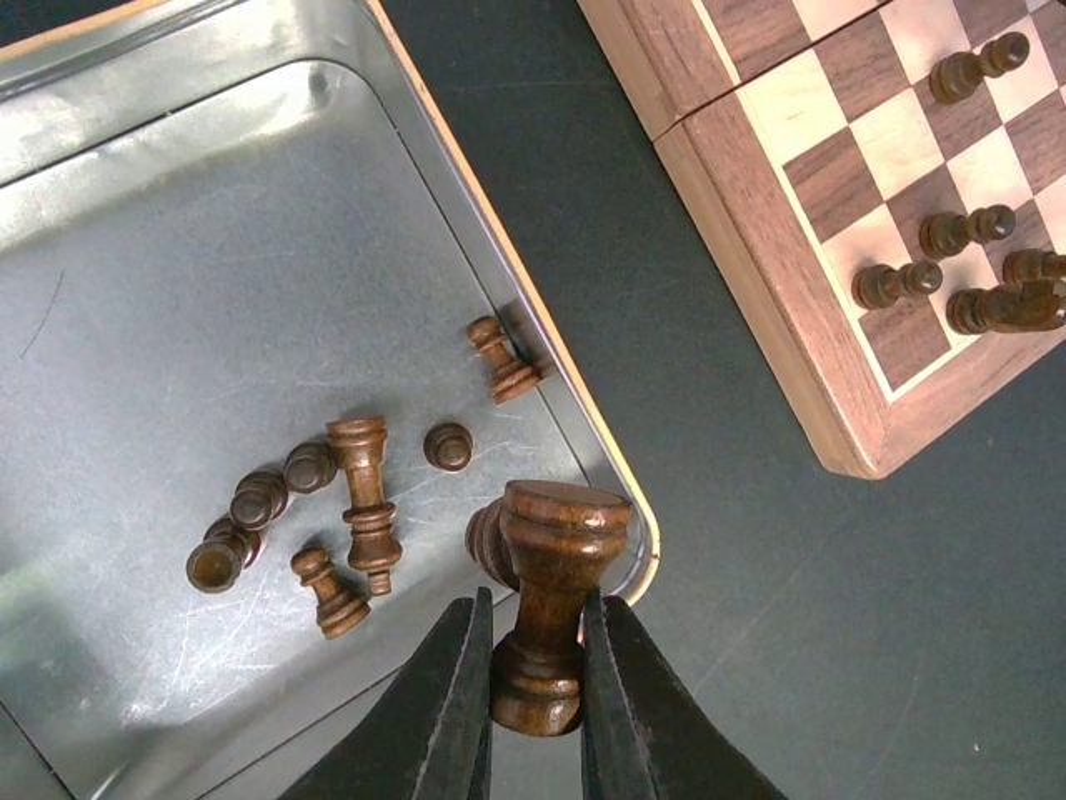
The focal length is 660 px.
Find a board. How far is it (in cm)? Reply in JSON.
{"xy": [808, 175], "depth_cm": 21.8}
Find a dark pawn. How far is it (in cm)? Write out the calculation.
Location: (883, 284)
Edges: (853, 289), (941, 282)
Size in the image = sqrt((941 - 853)**2 + (289 - 282)**2) = 88 px
Physical size ~ 2.7 cm
Depth = focal length * physical size / size in the image = 660 * 2.7 / 88 = 20.3 cm
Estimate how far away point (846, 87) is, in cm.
22.1
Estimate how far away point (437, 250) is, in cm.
21.0
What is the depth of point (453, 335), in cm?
21.2
